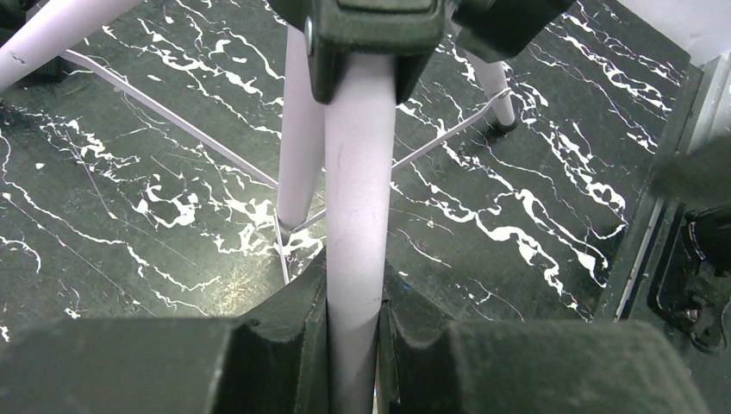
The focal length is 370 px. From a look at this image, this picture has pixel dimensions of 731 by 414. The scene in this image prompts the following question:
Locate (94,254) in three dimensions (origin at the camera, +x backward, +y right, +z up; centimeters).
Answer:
(-24.7, -17.7, -2.9)

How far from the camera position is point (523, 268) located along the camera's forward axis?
1.043 feet

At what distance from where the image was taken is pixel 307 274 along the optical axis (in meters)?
0.110

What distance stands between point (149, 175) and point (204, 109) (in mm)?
67

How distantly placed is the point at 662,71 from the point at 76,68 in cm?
61.2

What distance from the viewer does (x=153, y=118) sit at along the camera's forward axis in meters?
0.285

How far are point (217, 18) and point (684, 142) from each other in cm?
51.3

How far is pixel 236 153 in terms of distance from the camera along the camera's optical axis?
29.1 cm

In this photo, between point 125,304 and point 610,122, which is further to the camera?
point 610,122

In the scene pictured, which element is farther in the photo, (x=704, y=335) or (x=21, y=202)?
(x=704, y=335)

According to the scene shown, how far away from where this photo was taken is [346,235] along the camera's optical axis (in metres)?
0.075

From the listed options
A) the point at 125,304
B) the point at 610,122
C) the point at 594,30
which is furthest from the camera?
the point at 594,30

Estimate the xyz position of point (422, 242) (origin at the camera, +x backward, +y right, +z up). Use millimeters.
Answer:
(-304, 52, -26)

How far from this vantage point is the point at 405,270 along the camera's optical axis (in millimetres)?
293

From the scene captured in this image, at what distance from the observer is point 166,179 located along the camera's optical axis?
0.895 feet

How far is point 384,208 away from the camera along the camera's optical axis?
0.075 m

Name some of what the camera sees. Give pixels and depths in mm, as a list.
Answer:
- tube (359,216): 73 mm
